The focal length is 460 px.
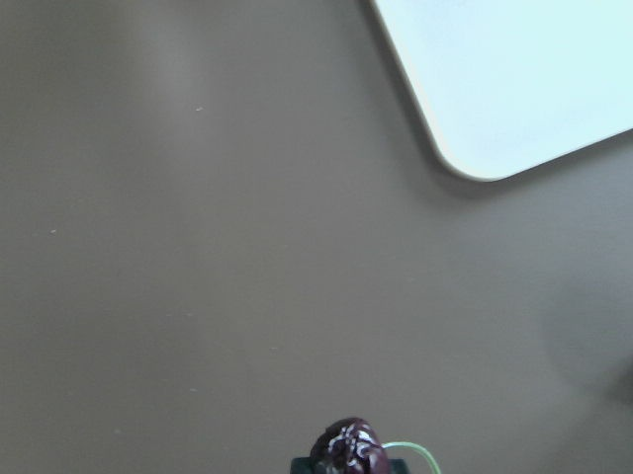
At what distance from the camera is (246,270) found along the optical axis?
0.299 m

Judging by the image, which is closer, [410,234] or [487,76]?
[410,234]

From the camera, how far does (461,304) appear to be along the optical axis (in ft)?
0.974

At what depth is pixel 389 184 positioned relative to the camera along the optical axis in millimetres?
311

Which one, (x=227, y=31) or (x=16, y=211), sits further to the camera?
(x=227, y=31)

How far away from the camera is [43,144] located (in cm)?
31.5

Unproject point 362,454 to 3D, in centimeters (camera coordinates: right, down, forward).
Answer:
(1.5, 7.3, 15.7)

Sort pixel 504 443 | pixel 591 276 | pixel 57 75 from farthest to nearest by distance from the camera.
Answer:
pixel 57 75 → pixel 591 276 → pixel 504 443

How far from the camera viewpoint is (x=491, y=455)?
0.279 metres

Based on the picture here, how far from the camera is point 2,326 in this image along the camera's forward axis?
0.952 feet

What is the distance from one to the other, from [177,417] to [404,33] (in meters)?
0.302

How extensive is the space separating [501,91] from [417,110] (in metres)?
0.062

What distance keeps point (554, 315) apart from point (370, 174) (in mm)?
150

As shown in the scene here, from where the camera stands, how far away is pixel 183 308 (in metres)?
0.294

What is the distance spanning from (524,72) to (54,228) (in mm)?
341

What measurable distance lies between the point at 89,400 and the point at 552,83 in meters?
0.375

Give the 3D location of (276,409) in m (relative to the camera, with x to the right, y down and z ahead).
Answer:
(-0.025, 0.104, 0.283)

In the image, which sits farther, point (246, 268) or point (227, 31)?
point (227, 31)

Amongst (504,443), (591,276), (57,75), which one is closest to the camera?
(504,443)

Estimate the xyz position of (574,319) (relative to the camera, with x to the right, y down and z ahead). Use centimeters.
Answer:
(16.6, 5.2, 29.6)

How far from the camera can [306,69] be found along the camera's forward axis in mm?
327

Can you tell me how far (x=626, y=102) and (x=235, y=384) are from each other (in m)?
0.331

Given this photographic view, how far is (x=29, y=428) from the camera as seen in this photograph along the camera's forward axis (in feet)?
0.913
